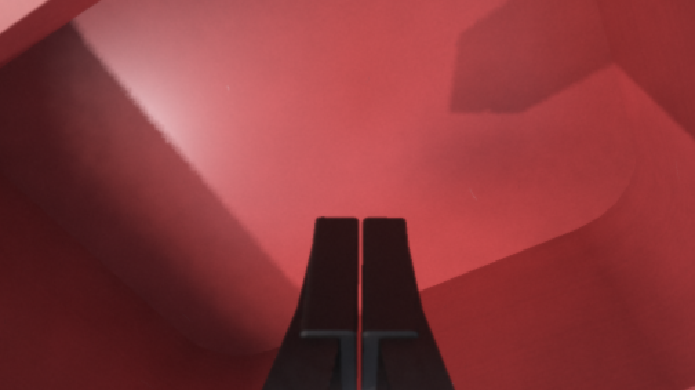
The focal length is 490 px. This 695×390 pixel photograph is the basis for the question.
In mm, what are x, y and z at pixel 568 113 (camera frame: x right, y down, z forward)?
(71, -26, 154)

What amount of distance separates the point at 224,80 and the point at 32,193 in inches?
3.24

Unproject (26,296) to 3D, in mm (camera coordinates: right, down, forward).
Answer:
(-100, 32, 160)

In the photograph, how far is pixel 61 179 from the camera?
0.172 metres

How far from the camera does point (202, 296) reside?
201 mm

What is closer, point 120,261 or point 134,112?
point 134,112

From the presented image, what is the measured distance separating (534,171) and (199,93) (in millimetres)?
112

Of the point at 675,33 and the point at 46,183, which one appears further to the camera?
the point at 46,183

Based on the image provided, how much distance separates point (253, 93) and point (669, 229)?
0.438 feet

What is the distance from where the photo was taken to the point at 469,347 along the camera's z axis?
16.5 centimetres

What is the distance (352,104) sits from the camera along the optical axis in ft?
0.506

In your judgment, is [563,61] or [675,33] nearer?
[675,33]

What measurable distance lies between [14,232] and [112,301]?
0.135 feet

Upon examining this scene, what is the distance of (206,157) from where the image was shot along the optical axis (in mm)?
166

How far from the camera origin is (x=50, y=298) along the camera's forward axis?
167 millimetres

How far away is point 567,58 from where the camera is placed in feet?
0.474

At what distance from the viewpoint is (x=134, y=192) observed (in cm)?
17.4

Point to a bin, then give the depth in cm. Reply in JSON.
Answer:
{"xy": [360, 91], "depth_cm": 15.2}
